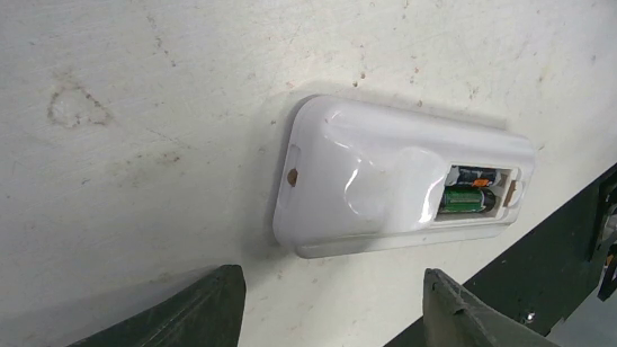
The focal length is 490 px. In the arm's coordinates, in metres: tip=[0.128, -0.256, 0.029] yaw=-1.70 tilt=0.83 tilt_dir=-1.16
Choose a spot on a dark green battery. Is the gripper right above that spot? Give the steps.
Dark green battery: at (462, 199)
Going straight down, the gripper lands at: (288, 247)
Error right in the picture ≈ 0.069 m
Error up in the picture ≈ 0.003 m
Picture right, in the arm's axes = (cos(yaw), sin(yaw)) = (cos(-1.70), sin(-1.70)) = (-0.129, -0.992)
Picture up, in the arm's axes = (-sin(yaw), cos(yaw)) = (0.992, -0.129)
Move = error right * picture right + error up * picture up = 0.069 * (-0.129, -0.992) + 0.003 * (0.992, -0.129) = (-0.006, -0.069) m
Goal = tip + move = (0.128, -0.256) + (-0.006, -0.069) = (0.122, -0.325) m
Distance to move = sqrt((-0.006)^2 + (-0.069)^2) = 0.069 m
Lined up (within 0.02 m)? 0.069 >= 0.02, so no
